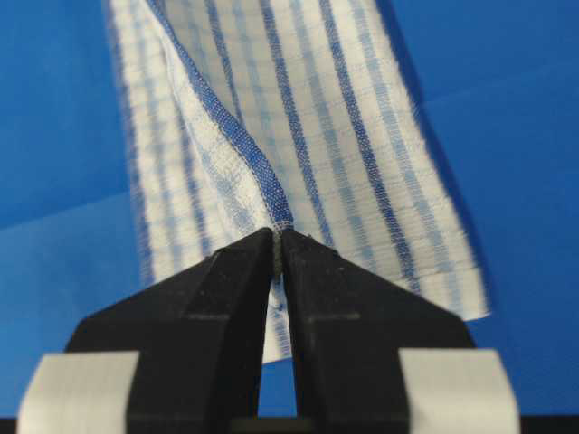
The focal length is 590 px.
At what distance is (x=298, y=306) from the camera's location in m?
0.105

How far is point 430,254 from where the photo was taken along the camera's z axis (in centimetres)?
22.6

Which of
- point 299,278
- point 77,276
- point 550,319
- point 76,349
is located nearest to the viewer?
point 76,349

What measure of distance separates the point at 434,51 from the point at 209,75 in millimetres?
101

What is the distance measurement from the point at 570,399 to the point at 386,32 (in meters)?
0.167

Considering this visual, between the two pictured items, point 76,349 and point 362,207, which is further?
point 362,207

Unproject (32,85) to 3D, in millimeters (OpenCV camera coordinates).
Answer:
(-133, -73, 308)

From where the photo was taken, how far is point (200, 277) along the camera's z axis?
0.109 m

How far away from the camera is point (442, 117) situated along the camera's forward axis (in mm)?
243

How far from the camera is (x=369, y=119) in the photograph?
0.250 m

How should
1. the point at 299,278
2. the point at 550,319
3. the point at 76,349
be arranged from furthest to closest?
the point at 550,319, the point at 299,278, the point at 76,349

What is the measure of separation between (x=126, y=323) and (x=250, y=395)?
4.6 cm

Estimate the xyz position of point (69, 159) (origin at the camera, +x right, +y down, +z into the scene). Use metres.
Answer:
(-0.105, -0.032, 0.286)

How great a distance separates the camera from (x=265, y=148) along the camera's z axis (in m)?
0.256

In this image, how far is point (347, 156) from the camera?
248mm

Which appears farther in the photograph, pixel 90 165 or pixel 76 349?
pixel 90 165

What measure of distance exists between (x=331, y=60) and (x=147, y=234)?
114 millimetres

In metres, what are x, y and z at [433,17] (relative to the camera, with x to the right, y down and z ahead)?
(0.065, -0.092, 0.259)

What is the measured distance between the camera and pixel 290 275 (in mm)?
119

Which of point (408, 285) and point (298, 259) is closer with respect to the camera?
point (298, 259)

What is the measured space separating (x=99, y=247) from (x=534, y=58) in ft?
0.670

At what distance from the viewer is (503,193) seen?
0.227m

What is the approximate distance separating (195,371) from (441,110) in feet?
0.641
